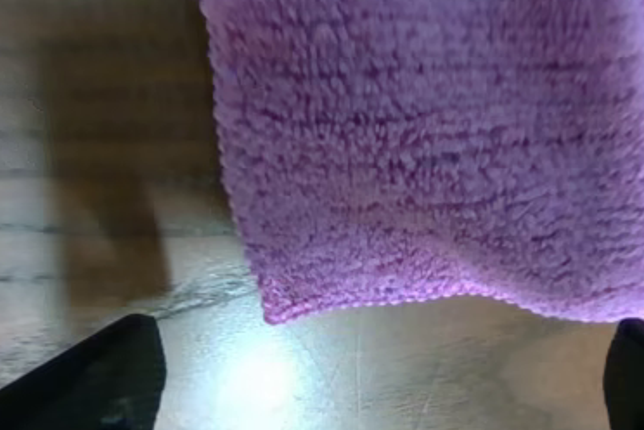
Left or right of the gripper: the mauve cloth located at (570, 49)? The mauve cloth located at (570, 49)? right.
